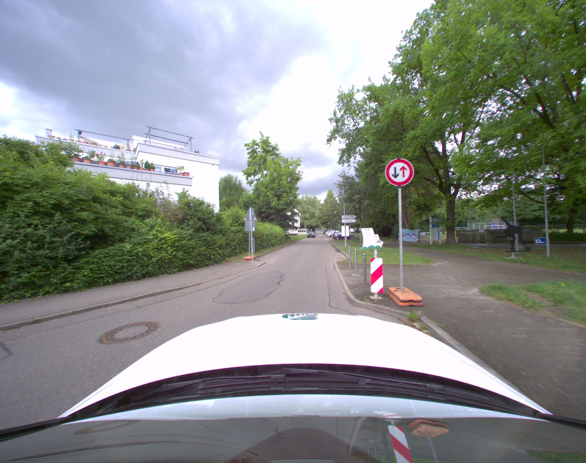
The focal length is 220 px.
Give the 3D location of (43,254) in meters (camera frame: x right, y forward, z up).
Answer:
(-6.14, 5.30, -0.59)

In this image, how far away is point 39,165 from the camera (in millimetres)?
5990

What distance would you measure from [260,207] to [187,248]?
20205 mm

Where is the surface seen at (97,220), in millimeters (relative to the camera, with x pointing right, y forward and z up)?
(-5941, 6510, 283)

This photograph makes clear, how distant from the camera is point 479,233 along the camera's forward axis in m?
26.3

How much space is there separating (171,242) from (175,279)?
1669mm

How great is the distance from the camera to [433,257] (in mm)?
13477

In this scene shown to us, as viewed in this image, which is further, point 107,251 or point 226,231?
point 226,231

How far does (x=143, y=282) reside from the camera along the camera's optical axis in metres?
6.95

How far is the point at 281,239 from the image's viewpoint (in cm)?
2492

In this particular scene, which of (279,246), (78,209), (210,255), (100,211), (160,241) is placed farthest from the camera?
(279,246)

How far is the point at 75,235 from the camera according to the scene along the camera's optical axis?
6.02 metres

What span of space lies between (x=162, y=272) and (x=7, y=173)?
179 inches

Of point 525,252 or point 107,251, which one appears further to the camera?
point 525,252

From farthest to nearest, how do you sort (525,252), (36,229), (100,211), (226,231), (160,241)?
1. (525,252)
2. (226,231)
3. (160,241)
4. (100,211)
5. (36,229)

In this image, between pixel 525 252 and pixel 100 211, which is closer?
pixel 100 211

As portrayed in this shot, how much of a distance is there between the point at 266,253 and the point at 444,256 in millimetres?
11864

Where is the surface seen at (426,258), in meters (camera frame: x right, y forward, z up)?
(7.56, 12.80, -1.61)

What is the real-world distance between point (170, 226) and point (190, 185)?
777 centimetres

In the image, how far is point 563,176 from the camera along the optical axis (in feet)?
29.7

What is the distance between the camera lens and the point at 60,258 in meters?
5.64

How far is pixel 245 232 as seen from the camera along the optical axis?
14.1m

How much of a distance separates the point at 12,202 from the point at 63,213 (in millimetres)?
864
